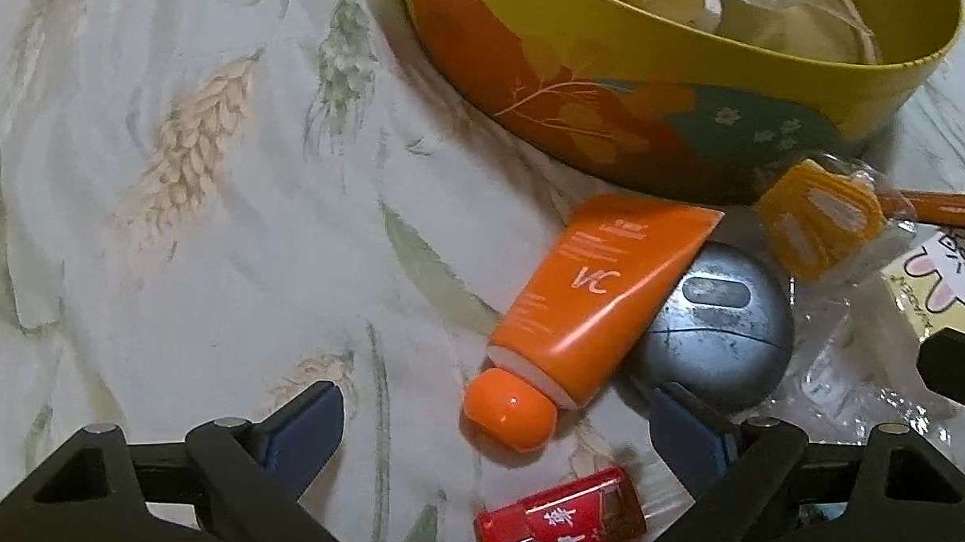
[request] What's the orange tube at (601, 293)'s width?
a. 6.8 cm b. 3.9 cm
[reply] b
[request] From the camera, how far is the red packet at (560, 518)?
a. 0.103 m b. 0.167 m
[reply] b
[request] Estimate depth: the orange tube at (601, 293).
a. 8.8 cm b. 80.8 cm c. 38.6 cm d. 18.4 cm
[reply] d
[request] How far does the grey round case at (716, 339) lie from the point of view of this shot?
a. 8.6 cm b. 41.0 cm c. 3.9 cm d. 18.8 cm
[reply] d
